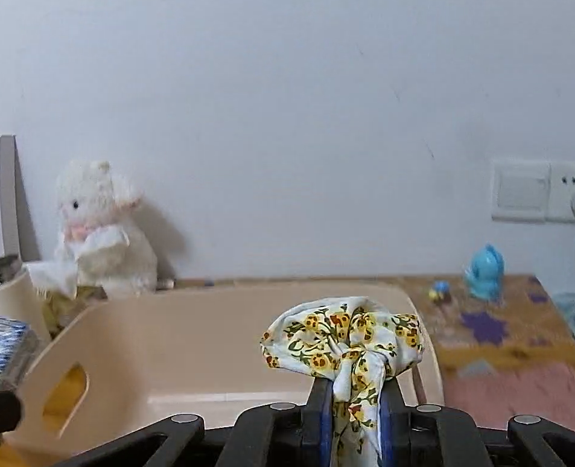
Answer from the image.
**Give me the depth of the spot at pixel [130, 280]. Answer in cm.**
63.2

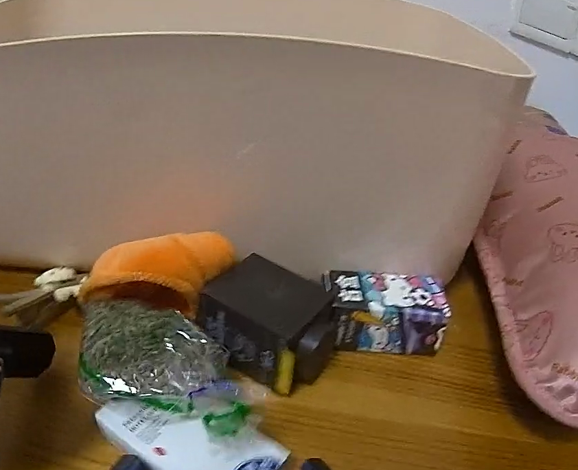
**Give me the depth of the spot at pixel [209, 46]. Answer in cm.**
16.2

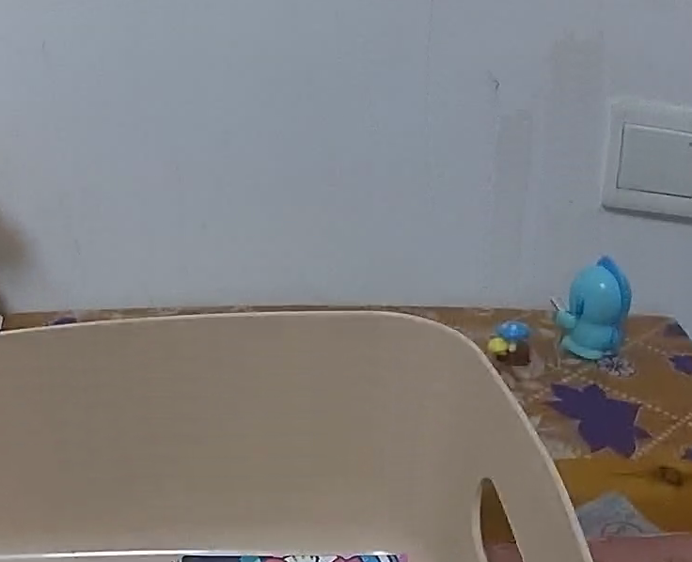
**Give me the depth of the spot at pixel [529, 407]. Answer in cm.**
42.7

